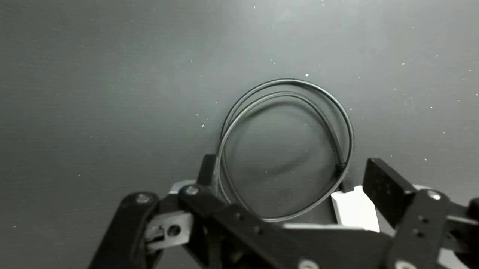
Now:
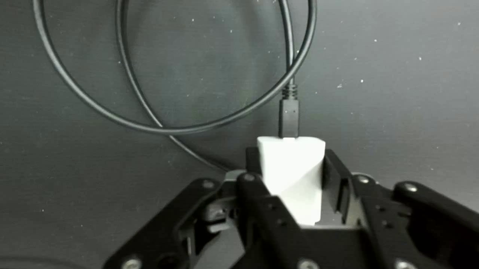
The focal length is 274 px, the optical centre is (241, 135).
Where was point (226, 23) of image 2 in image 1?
[289, 168]
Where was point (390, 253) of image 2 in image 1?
on the gripper
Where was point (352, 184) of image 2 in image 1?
on the gripper
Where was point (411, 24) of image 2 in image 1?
[413, 140]
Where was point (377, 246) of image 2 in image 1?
on the gripper
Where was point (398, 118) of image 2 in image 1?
hidden
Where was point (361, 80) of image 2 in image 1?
hidden
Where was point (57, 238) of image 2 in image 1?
out of view
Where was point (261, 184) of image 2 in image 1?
on the gripper
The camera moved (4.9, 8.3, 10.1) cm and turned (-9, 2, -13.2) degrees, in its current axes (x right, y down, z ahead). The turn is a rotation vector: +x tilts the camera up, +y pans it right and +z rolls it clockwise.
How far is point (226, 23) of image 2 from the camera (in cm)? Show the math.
In image 1: (289, 168)
Lens distortion: small
With the camera's turn undone = (289, 168) rotated by (9, -2, 13.2) degrees = (275, 134)
Parallax in y = 134 - 23 = 111 px
Pixels from centre = 134 - 135 = -1 px
Depth = (focal length × move down - pixels from centre × move ahead) / parallax = (274 × 8.3 - (-1) × 10.1) / 111 = (2274.2 - (-10.1)) / 111 = 2284.3 / 111 = 20.6 cm
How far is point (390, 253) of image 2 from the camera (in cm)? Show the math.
In image 1: it moves with the camera, so can't triangulate
Depth ≈ 7.4 cm
